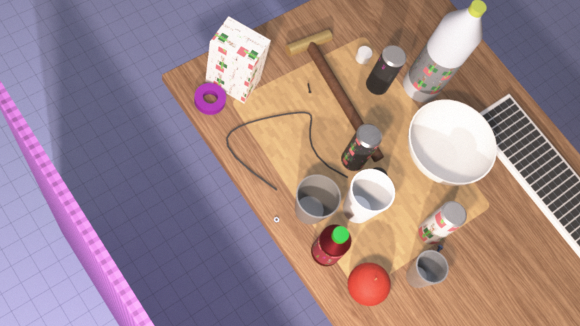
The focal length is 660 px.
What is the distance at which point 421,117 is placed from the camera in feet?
4.773

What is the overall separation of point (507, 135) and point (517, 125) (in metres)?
0.038

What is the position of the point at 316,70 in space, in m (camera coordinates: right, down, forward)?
(0.061, -0.210, 1.502)

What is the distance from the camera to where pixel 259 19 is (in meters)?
2.304

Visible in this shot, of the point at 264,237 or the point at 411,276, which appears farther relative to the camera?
the point at 264,237

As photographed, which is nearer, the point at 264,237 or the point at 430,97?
the point at 430,97

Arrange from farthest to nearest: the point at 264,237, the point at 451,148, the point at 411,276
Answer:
the point at 264,237, the point at 451,148, the point at 411,276

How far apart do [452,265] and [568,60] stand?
143.2 centimetres

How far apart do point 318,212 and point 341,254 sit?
5.58 inches

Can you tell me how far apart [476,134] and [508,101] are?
0.481 feet

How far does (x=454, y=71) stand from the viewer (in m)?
1.401

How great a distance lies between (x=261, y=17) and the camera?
2309 mm

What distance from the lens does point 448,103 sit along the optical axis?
4.756 feet

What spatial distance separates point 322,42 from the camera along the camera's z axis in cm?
151.4

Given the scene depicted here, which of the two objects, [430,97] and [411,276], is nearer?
[411,276]

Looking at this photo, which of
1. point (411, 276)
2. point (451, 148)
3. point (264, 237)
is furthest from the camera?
point (264, 237)

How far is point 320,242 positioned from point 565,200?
1.957ft

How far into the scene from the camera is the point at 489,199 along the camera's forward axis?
145.4cm

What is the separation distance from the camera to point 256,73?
4.497 ft

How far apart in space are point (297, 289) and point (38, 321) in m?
0.728

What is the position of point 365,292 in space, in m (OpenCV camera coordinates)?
(0.143, 0.246, 1.253)

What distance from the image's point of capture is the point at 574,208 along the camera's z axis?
4.812 feet

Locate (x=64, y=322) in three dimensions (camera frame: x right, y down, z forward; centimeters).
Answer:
(-61.7, 43.6, 182.0)
